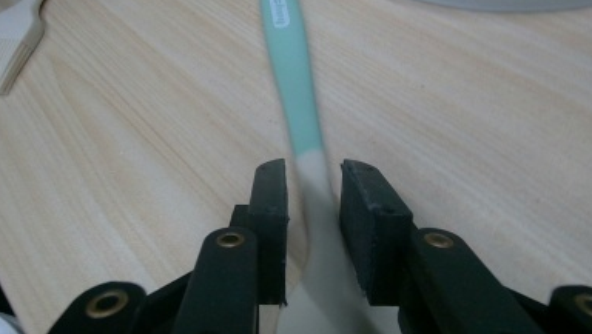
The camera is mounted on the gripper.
<question>depth from camera for the teal-handled spatula at (293,74)
(in m) Tell me briefly.</question>
<answer>Its depth is about 0.136 metres.</answer>
<question>Range to pixel (549,263)? (in m) Tell me briefly.</question>
<answer>0.103 metres, roughly.</answer>
<question>I need to know which of pixel (557,219) and pixel (150,6) is farther from the camera. Tell me briefly.</question>
<answer>Pixel (150,6) lies farther out.</answer>
<question>what is distance of pixel (122,46) to the camera
(in m) Tell me briefly.</question>
<answer>Approximately 0.162 metres.</answer>
<question>Tell me the distance from the viewpoint to pixel (492,125). (in m) Tell me briefly.</question>
<answer>The depth is 0.123 metres.</answer>
<question>How far away from the viewer does pixel (178,140) sit? (in m) Tell me briefly.</question>
<answer>About 0.136 metres from the camera.</answer>
<question>How far does the camera sit from pixel (301,200)? (in m) Tell me briefly.</question>
<answer>Looks like 0.103 metres.</answer>
